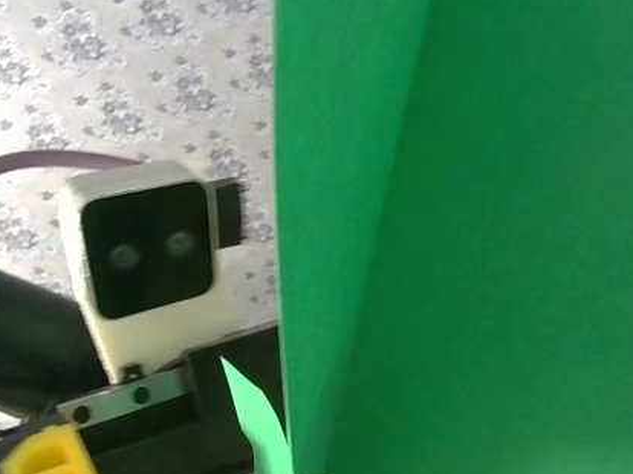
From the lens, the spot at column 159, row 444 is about 0.189 meters away.
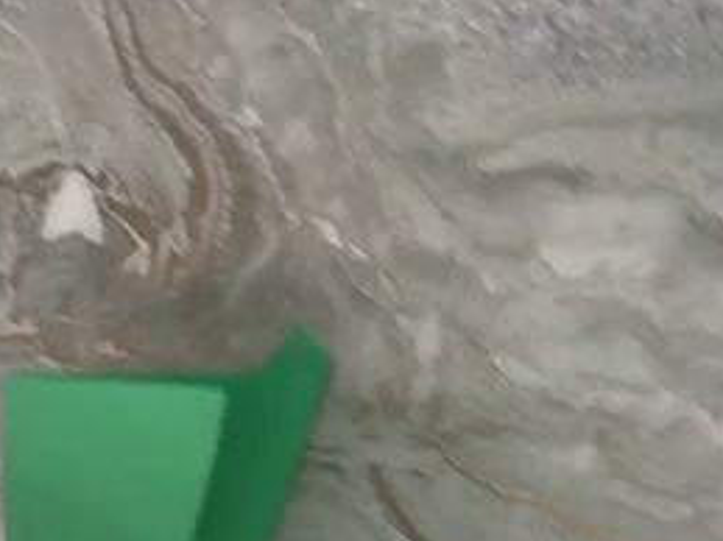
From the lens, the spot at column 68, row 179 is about 0.268 meters away.
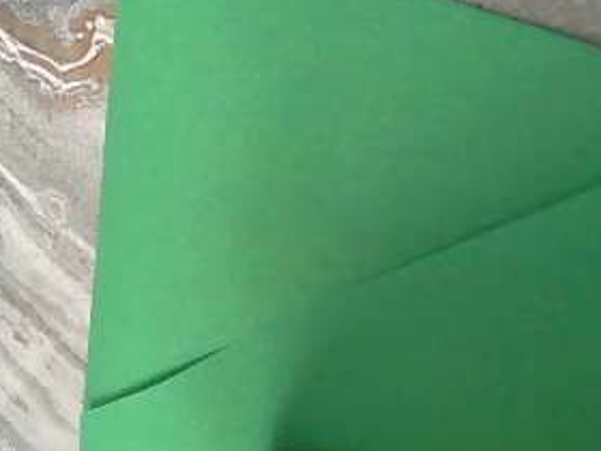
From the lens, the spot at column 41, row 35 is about 0.097 meters away.
